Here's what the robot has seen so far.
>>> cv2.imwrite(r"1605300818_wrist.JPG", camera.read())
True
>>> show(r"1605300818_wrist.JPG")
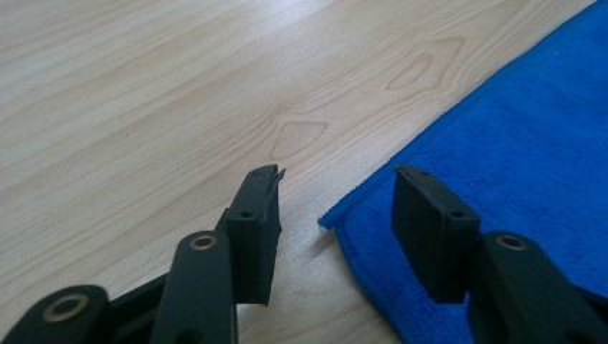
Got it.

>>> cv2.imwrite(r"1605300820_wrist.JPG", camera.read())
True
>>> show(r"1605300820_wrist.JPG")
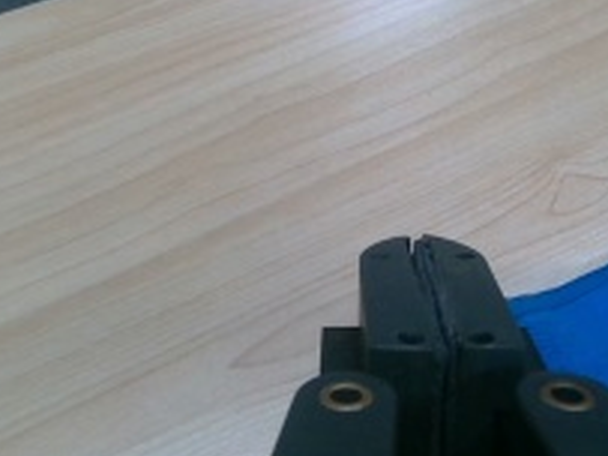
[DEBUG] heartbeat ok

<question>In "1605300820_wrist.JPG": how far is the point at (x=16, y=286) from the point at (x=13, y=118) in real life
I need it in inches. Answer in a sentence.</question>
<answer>The distance separating the point at (x=13, y=118) and the point at (x=16, y=286) is roughly 2.8 inches.</answer>
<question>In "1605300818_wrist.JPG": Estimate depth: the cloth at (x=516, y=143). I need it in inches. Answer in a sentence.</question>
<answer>From the look of it, the cloth at (x=516, y=143) is 5.6 inches from the camera.</answer>
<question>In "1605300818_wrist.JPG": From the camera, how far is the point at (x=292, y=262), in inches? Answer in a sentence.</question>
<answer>Relative to the camera, the point at (x=292, y=262) sits at a depth of 4.7 inches.</answer>
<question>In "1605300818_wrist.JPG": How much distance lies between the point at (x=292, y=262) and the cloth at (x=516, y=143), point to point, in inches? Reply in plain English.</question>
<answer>Straight-line distance, the point at (x=292, y=262) to the cloth at (x=516, y=143): 4.6 inches.</answer>
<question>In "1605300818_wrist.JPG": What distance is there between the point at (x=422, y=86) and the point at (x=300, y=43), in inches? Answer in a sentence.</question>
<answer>The direct distance between the point at (x=422, y=86) and the point at (x=300, y=43) works out to 2.7 inches.</answer>
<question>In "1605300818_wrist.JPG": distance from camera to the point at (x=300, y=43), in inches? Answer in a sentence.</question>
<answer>The point at (x=300, y=43) lies at roughly 6.6 inches from the camera.</answer>
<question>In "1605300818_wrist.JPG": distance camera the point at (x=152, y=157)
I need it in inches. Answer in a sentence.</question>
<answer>The point at (x=152, y=157) appears at a camera distance of 5.3 inches.</answer>
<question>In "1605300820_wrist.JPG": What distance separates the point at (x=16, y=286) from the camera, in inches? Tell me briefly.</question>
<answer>The camera depth at the point at (x=16, y=286) is 8.5 inches.</answer>
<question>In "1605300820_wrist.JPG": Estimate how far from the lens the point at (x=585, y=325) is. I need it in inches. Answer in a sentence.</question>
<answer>Relative to the camera, the point at (x=585, y=325) sits at a depth of 8.3 inches.</answer>
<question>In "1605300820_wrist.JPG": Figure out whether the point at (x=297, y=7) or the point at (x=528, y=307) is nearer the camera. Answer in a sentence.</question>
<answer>Checking the point at (x=528, y=307) against the point at (x=297, y=7), the one with less depth is the point at (x=528, y=307).</answer>
